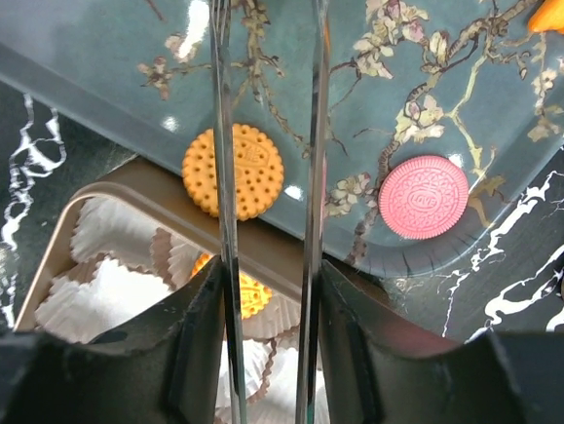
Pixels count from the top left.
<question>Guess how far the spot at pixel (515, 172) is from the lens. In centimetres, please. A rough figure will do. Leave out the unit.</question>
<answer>19</answer>
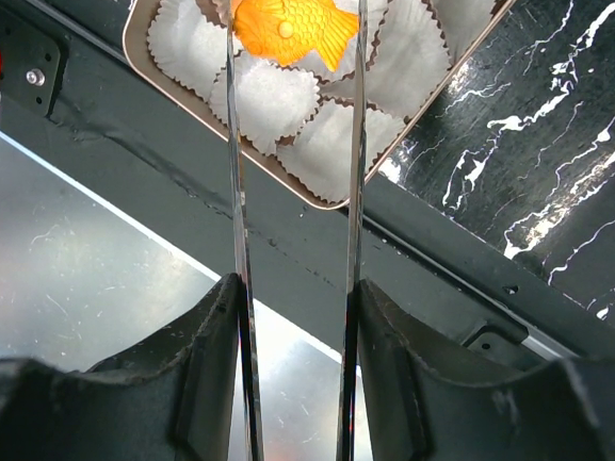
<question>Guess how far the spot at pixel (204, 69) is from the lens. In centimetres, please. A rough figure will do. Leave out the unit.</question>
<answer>30</answer>
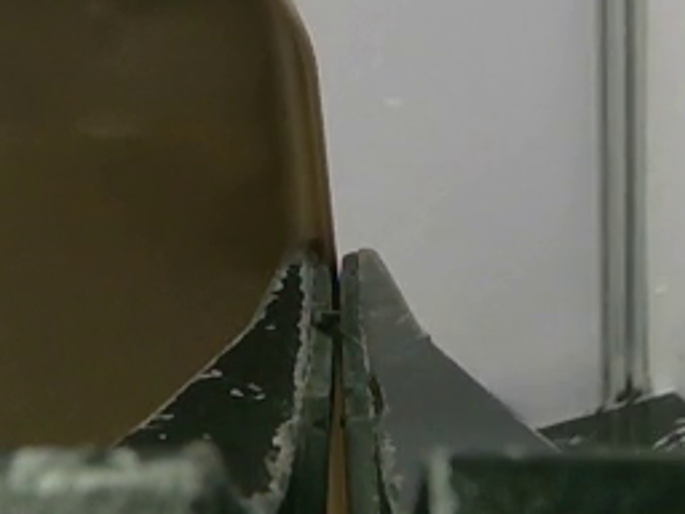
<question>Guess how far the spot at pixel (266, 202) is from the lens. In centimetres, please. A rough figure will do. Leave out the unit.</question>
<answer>13</answer>
